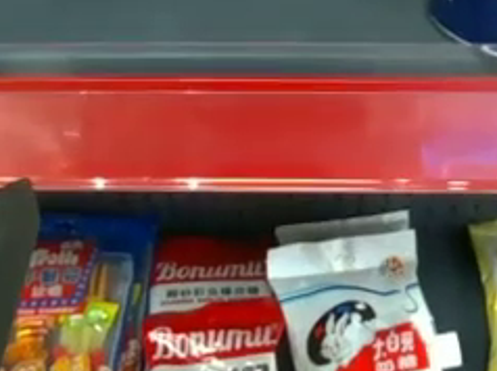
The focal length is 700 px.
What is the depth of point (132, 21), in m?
0.26
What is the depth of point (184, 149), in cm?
24.2
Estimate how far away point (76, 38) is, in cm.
25.0
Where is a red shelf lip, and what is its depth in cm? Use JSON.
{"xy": [481, 134], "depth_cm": 24.0}
